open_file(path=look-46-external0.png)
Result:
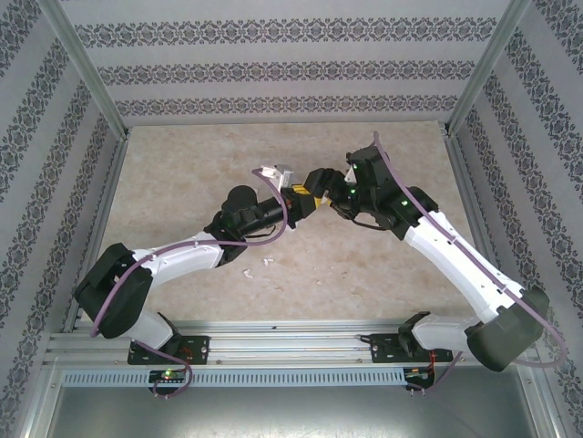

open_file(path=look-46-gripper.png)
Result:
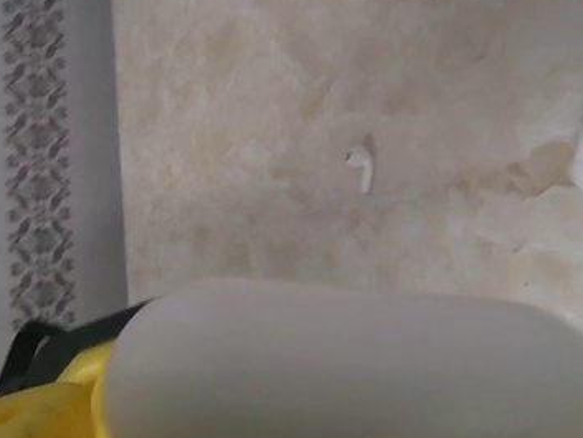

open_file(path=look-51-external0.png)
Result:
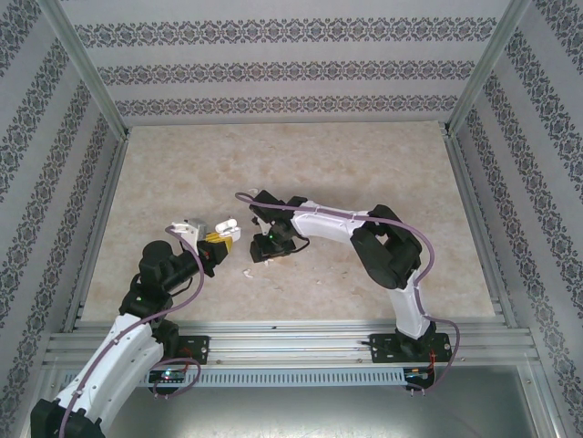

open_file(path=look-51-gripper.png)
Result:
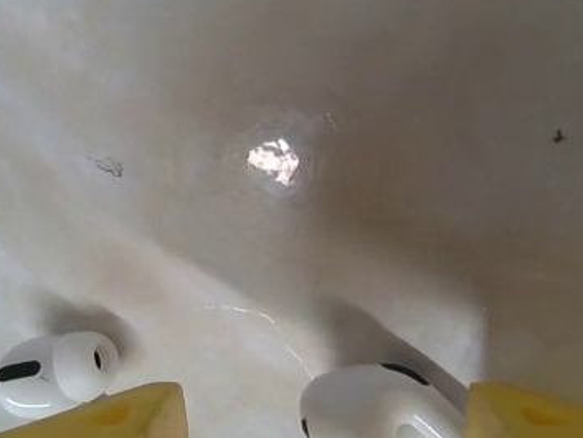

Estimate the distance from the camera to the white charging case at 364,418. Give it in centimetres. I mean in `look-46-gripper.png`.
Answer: 7.4 cm
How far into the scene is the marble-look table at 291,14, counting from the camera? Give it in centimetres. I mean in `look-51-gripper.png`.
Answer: 8.9 cm
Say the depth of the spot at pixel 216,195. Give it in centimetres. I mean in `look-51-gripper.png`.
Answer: 10.6 cm
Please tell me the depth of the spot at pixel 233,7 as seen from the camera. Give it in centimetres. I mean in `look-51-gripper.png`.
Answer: 9.2 cm
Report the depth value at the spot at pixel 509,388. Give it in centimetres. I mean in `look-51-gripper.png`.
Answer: 8.7 cm
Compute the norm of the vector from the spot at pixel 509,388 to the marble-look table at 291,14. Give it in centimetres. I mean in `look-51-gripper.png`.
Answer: 5.9 cm
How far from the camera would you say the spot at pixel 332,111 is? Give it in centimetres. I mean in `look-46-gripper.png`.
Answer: 46.9 cm
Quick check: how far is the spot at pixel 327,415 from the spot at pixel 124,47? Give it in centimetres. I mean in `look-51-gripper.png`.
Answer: 6.4 cm
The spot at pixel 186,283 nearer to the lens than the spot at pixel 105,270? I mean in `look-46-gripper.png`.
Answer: yes
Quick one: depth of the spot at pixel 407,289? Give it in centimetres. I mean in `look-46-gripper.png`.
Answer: 42.2 cm
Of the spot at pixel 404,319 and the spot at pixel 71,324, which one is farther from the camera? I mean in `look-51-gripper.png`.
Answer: the spot at pixel 71,324
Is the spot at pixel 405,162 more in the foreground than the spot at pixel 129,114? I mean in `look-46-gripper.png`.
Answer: yes
